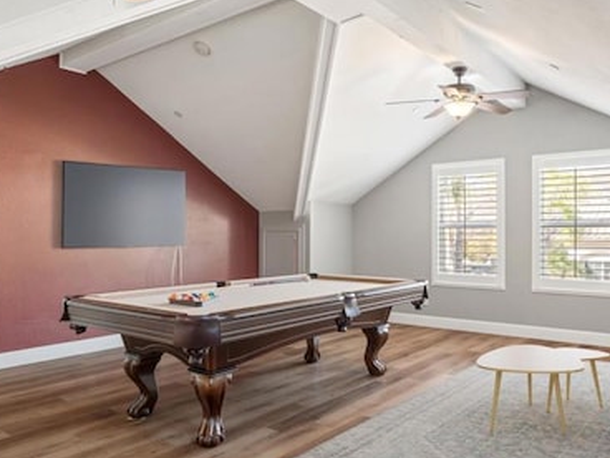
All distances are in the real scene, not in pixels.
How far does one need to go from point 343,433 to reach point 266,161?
3824 mm

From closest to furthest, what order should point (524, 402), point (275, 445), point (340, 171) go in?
point (275, 445) → point (524, 402) → point (340, 171)

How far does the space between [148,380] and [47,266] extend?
2.43 metres

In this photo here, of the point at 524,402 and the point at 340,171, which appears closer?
the point at 524,402

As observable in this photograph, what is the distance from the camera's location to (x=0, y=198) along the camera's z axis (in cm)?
533

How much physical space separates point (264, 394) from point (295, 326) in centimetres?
97

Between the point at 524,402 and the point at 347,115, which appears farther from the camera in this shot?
the point at 347,115

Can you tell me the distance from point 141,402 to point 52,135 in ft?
10.4

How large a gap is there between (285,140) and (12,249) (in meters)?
2.85

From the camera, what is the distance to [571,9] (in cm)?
230

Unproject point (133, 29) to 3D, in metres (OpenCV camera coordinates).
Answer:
(-1.47, -1.73, 4.93)

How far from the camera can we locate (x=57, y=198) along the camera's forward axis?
5723 mm

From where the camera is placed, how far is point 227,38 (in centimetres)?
496

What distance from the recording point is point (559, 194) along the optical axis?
607 cm

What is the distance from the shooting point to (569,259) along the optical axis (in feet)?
19.7

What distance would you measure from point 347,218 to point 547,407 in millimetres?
4429

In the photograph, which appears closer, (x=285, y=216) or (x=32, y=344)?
(x=32, y=344)

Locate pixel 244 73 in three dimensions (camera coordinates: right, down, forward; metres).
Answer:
(-0.55, -1.46, 5.27)

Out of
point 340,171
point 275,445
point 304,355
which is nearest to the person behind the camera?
point 275,445

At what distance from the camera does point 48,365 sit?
210 inches

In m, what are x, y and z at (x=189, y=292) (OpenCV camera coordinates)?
(-0.84, 0.47, 4.13)

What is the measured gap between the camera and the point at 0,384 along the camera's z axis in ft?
15.5

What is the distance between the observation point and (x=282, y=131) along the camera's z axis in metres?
5.91
